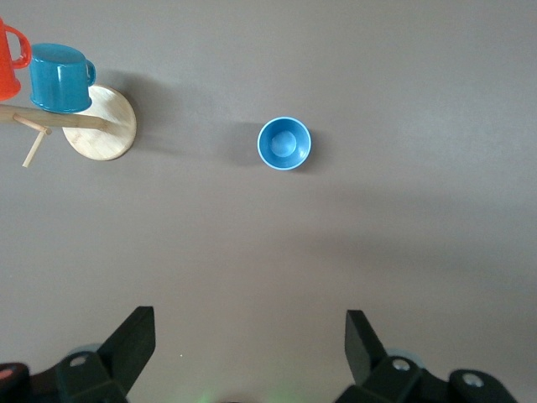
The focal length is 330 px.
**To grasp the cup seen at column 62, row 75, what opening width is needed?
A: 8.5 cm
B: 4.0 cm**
A: 8.5 cm

